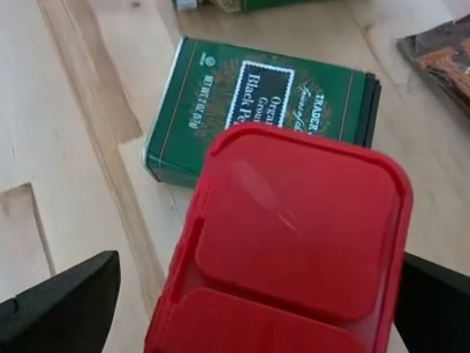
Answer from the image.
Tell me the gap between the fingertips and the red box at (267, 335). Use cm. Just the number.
3.8
